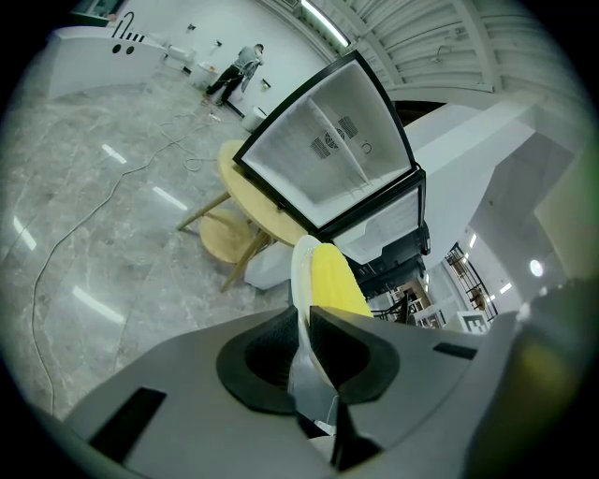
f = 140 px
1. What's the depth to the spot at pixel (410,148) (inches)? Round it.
Close to 13 in.
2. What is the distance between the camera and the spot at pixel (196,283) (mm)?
Depth: 734 mm.
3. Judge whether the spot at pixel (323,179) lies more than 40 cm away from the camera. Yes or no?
yes
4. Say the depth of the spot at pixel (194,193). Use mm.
It's about 979 mm away.
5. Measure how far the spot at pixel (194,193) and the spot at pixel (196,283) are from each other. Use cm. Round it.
Somewhere around 74 cm.
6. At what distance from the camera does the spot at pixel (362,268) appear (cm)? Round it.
Maybe 118 cm.
